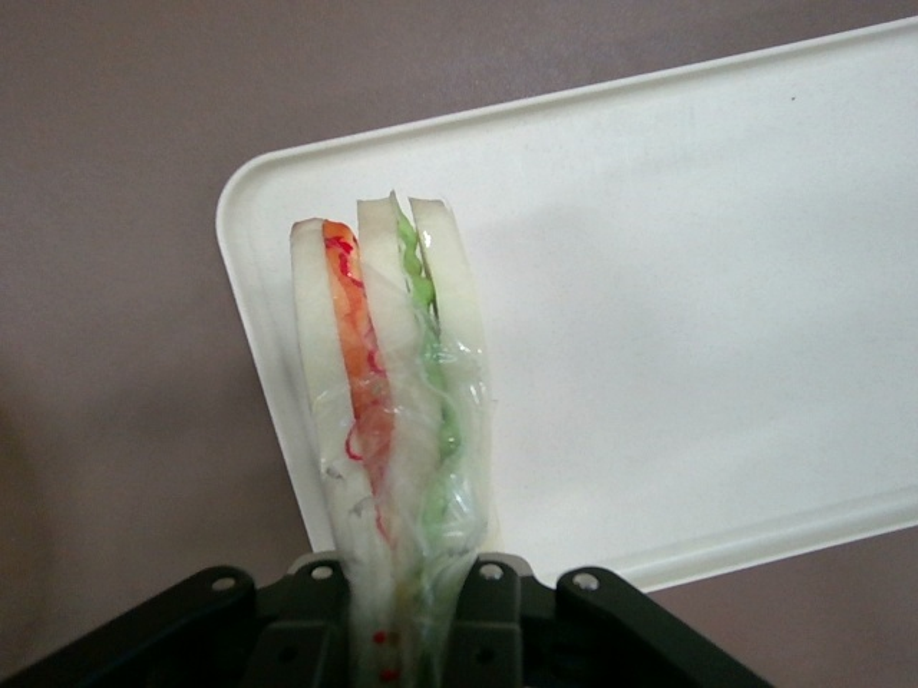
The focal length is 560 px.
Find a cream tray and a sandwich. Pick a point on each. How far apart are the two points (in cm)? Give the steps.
Cream tray: at (689, 274), depth ≈ 28.6 cm
Sandwich: at (395, 389), depth ≈ 13.1 cm
Offset in the image plane ≈ 14.1 cm
Depth offset = 28.6 - 13.1 = 15.5 cm
Distance = sqrt(offset in the image plane^2 + depth offset^2) = sqrt(14.1^2 + 15.5^2) = 21.0 cm
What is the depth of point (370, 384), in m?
0.132
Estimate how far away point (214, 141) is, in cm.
25.7
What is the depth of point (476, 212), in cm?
27.0
